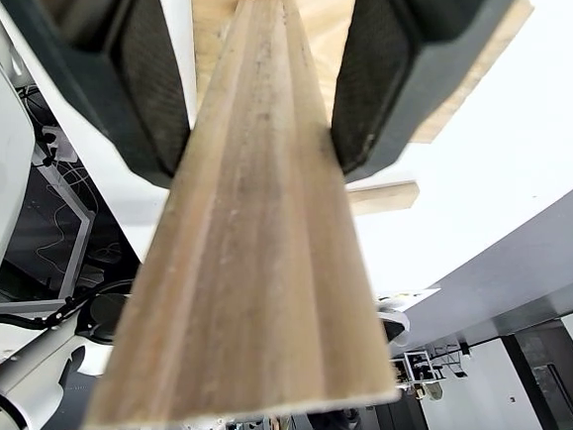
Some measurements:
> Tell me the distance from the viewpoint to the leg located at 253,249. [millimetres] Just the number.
60
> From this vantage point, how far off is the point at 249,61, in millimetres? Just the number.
101
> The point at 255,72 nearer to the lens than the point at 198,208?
No.
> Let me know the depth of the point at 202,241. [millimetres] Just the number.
61
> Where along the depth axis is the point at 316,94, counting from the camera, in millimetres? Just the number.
99
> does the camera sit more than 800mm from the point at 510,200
No.
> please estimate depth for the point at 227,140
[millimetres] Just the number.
77
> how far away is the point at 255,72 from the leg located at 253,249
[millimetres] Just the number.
65
